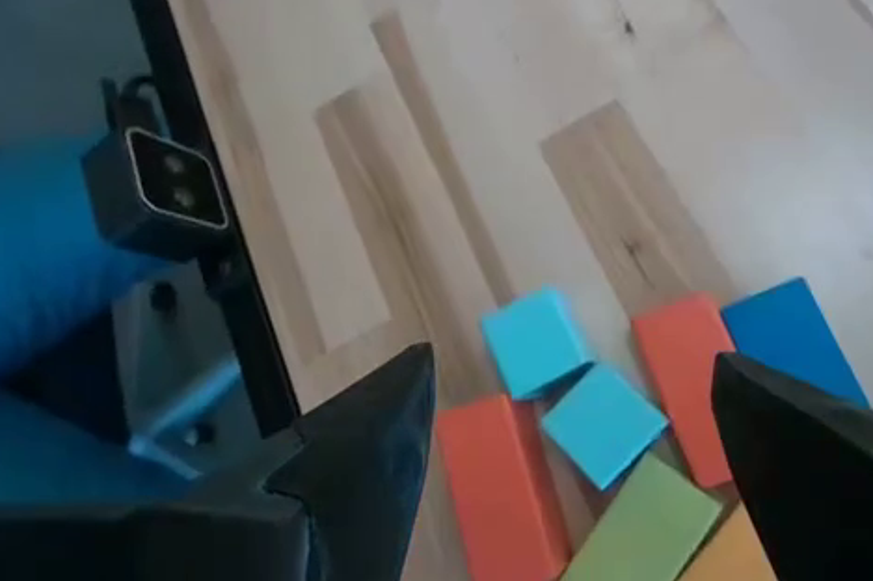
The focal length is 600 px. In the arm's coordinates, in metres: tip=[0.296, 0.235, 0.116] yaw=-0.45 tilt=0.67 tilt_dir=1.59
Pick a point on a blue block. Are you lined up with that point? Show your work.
Blue block: pixel (792, 336)
Going straight down, the gripper lands at: (654, 392)
Gap right in the picture ≈ 0.045 m
Gap up in the picture ≈ 0.019 m
Picture right, in the arm's axes = (cos(yaw), sin(yaw)) = (cos(-0.45), sin(-0.45)) = (0.900, -0.435)
Picture up, in the arm's axes = (-sin(yaw), cos(yaw)) = (0.435, 0.900)
Move = gap right × picture right + gap up × picture up = 0.045 × (0.900, -0.435) + 0.019 × (0.435, 0.900) = (0.049, -0.002) m
Target = tip + move = (0.296, 0.235) + (0.049, -0.002) = (0.345, 0.233) m
Length of the move = √(0.049² + (-0.002)²) = 0.049 m
Lined up (within 0.02 m)? 0.049 ≥ 0.02, so no
